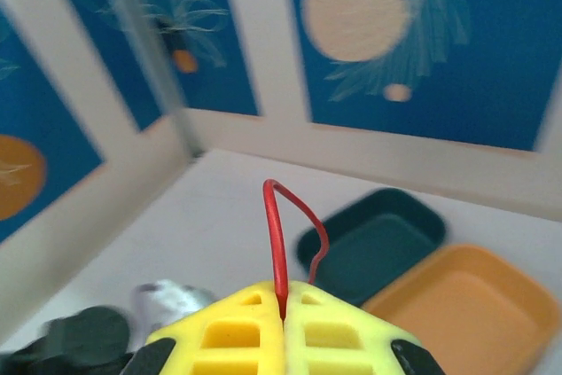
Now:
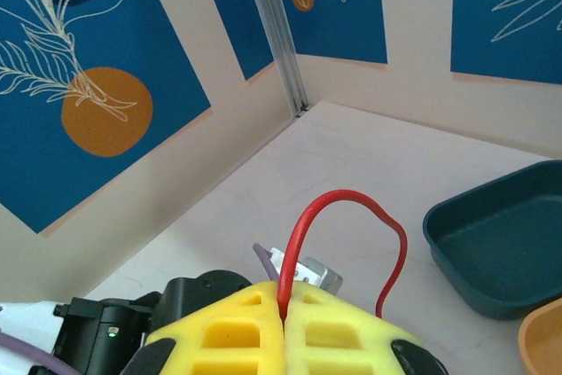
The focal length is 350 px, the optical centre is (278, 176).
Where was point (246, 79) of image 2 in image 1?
[141, 132]
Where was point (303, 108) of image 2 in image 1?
[196, 155]
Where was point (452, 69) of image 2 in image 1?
[311, 121]
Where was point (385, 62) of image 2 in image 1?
[259, 115]
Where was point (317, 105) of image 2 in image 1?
[209, 151]
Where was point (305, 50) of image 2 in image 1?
[193, 105]
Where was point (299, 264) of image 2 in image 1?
[187, 295]
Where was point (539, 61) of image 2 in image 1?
[365, 116]
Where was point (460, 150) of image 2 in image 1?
[325, 183]
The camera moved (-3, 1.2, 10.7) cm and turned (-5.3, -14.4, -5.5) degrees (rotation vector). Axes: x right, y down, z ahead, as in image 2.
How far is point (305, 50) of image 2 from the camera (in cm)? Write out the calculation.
Same point in image 1: (193, 105)
Lens distortion: small
Without the rotation = (193, 105) rotated by (5.3, 14.4, 5.5) degrees = (290, 69)
Disparity in y = 69 - 50 = 19 px
Pixels from centre = 69 - 176 = -107 px
Depth = (focal length * move down - pixels from centre * move ahead) / disparity = (350 * 1.2 - (-107) * 10.7) / 19 = (420 - (-1144.9)) / 19 = 1564.9 / 19 = 82.4 cm
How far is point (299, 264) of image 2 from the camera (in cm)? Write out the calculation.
Same point in image 1: (187, 295)
Lens distortion: small
Without the rotation = (187, 295) rotated by (5.3, 14.4, 5.5) degrees = (269, 252)
Disparity in x = 269 - 299 = -30 px
Pixels from centre = 269 - 278 = -9 px
Depth = (focal length * move right - pixels from centre * move ahead) / disparity = (350 * (-3) - (-9) * 10.7) / (-30) = (-1050 - (-96.3)) / (-30) = -953.7 / (-30) = 31.8 cm
